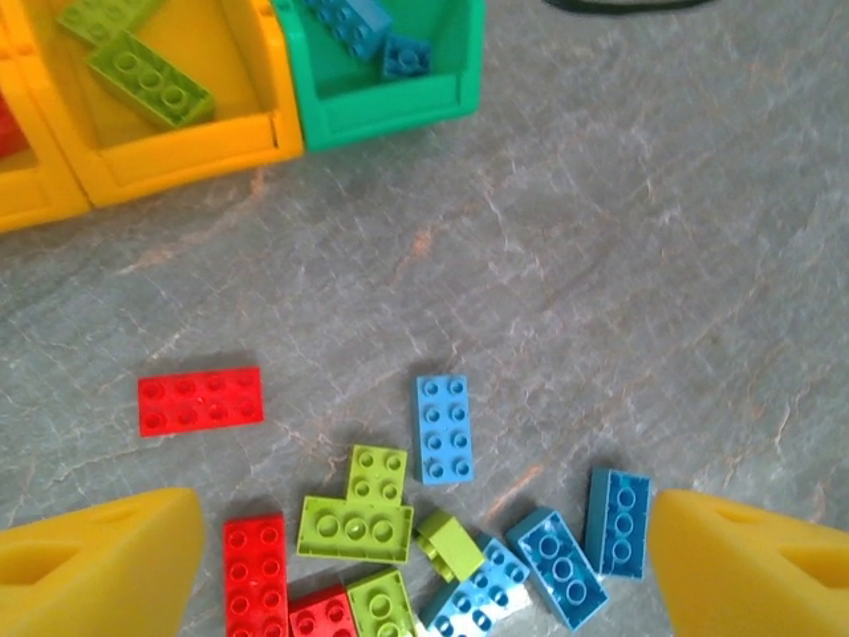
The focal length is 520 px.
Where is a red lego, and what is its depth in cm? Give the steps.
Position in the image: (183, 404)
Edge pixels: (196, 374), (202, 429)
Size in pixels = √((202 − 196)² + (429 − 374)²) = 55 px
Physical size ≈ 3.0 cm
Depth = focal length × physical size / size in pixels = 520 × 3.0 / 55 = 28.4 cm
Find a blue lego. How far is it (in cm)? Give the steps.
Position in the image: (564, 577)
Edge pixels: (535, 582), (582, 553)
Size in pixels = √((582 − 535)² + (582 − 553)²) = 55 px
Physical size ≈ 3.5 cm
Depth = focal length × physical size / size in pixels = 520 × 3.5 / 55 = 33.1 cm
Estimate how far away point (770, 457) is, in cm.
39.1
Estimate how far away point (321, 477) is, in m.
0.310
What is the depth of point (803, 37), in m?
0.487
